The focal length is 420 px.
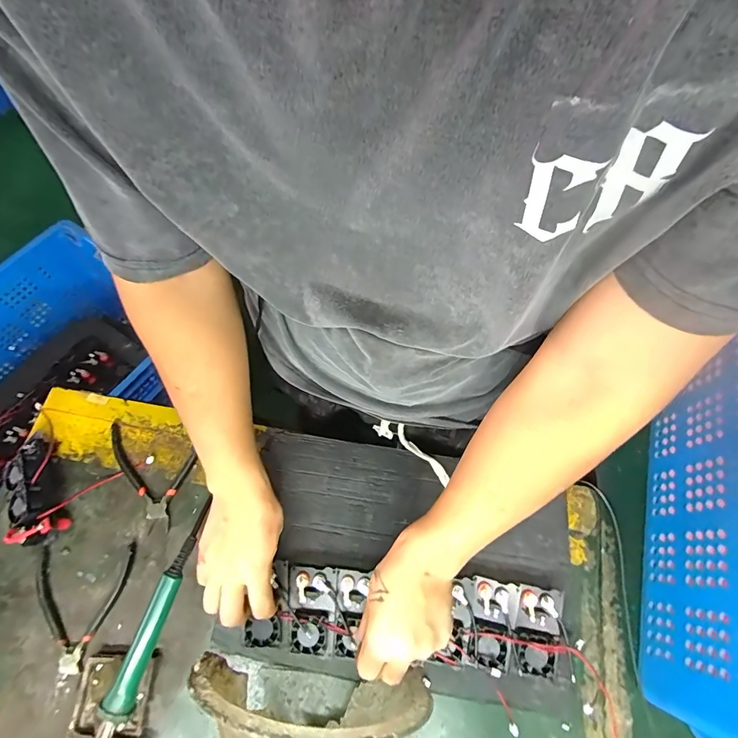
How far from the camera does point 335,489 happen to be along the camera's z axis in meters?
0.544

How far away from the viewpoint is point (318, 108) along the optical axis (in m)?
0.197

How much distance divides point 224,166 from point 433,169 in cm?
13.0

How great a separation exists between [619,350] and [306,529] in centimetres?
40.7

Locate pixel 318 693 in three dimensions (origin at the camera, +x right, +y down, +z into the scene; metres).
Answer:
(-0.055, 0.356, 0.462)

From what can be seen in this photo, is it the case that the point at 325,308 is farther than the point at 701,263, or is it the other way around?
the point at 325,308

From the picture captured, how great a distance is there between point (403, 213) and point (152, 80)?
14.9 cm

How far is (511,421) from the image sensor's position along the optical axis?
32.8cm

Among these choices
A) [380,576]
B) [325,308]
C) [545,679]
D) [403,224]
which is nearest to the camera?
[403,224]

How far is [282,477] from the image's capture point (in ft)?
1.794

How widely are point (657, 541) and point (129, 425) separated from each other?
68.2cm

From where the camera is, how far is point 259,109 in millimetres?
210

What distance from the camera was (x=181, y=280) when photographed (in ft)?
1.097

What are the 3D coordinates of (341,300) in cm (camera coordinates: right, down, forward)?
(-2.2, -5.5, 33.8)

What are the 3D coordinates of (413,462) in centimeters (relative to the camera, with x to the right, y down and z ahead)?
(5.9, 12.3, 55.6)

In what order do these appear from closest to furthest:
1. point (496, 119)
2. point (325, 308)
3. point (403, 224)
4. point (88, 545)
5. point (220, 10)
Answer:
1. point (220, 10)
2. point (496, 119)
3. point (403, 224)
4. point (325, 308)
5. point (88, 545)

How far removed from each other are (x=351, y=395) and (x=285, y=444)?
0.173 m

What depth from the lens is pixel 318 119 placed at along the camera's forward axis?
20.3cm

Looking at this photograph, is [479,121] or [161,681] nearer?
[479,121]

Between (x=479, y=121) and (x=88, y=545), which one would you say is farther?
(x=88, y=545)

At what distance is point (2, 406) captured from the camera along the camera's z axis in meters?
0.785

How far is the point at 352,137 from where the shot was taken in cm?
22.1

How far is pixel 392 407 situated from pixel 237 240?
0.223 metres
